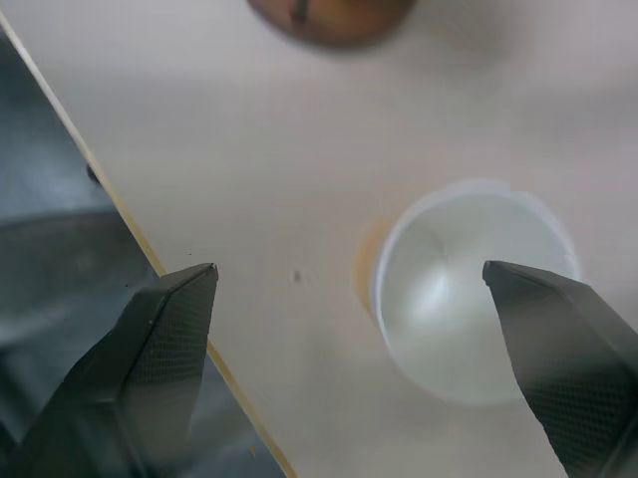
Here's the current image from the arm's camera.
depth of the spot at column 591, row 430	6.6 cm
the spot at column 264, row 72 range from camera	20.4 cm
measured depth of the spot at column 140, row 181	19.7 cm
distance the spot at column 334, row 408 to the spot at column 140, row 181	16.0 cm
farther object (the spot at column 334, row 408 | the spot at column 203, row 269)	the spot at column 334, row 408
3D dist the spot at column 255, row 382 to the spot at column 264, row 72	16.5 cm
